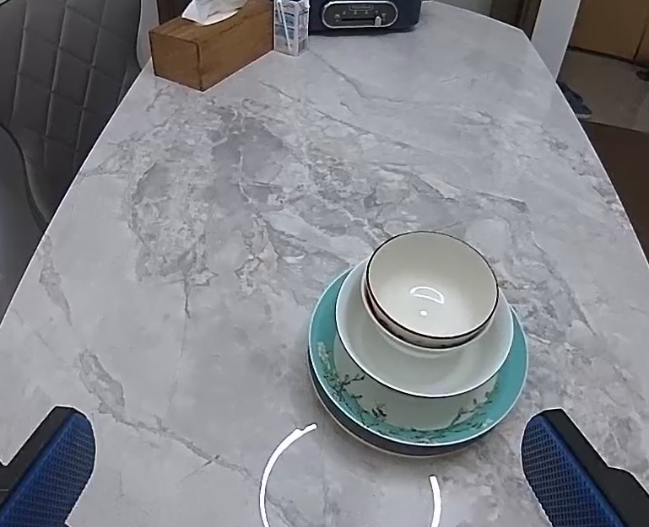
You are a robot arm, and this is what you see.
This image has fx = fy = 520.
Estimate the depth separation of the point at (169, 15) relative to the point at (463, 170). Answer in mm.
1258 mm
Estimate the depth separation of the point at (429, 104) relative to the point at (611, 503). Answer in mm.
751 mm
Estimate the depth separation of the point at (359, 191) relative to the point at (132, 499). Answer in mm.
274 mm
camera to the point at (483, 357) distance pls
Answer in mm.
418 mm
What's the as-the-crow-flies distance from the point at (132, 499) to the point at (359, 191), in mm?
456 mm
